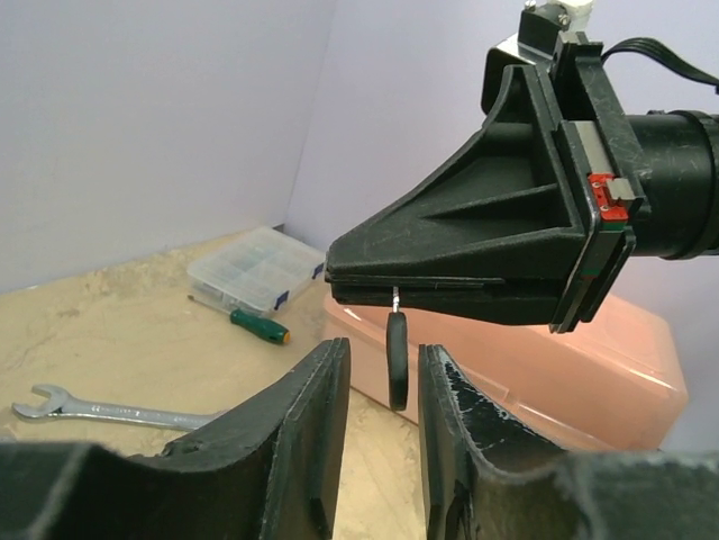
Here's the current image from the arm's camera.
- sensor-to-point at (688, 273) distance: 611 millimeters.
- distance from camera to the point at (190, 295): 726 millimeters.
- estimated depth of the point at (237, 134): 804 millimeters.
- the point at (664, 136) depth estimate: 162 millimeters.
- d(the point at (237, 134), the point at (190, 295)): 271 millimeters.
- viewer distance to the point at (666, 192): 158 millimeters.
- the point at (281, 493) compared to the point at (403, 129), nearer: The point at (281, 493).
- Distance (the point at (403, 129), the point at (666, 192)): 686 millimeters.
